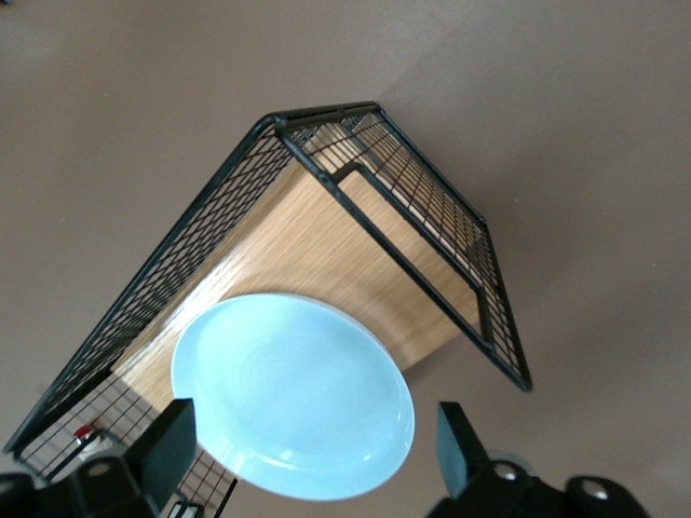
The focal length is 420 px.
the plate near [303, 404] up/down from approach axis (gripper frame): Down: 6 cm
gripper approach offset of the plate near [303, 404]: 14 cm
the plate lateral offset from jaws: Left: 2 cm
